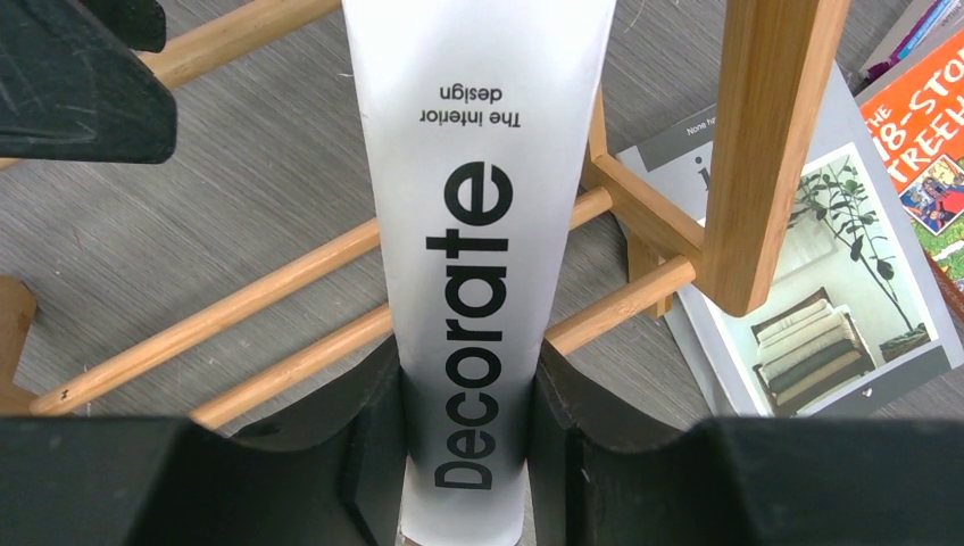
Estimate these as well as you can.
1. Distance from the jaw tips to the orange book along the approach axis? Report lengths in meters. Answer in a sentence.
Moving straight along its axis, the tool tip reaches the level of the orange book after 0.202 meters.
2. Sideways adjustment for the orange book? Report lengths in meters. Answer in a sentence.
The lateral shift required before the jaws line up with the orange book is 0.281 meters right.
